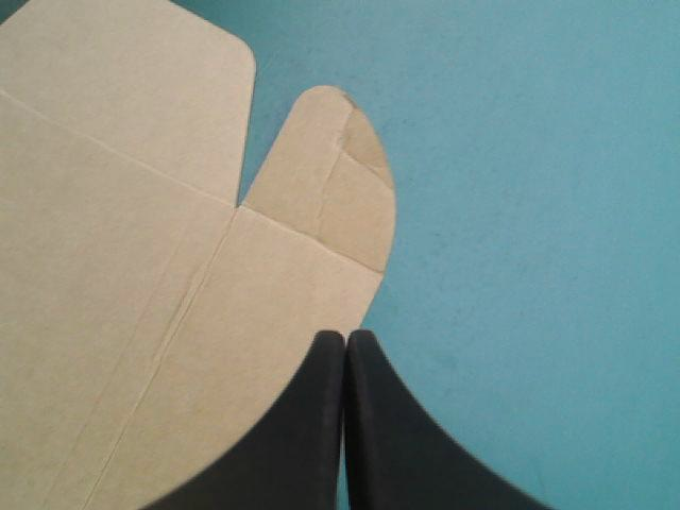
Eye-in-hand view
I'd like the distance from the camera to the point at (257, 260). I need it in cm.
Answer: 32 centimetres
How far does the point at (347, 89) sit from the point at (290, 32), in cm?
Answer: 5 centimetres
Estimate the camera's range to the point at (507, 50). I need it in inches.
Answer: 14 inches
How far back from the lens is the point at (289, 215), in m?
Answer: 0.33 metres
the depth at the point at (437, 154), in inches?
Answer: 13 inches
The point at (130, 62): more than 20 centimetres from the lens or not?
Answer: Yes
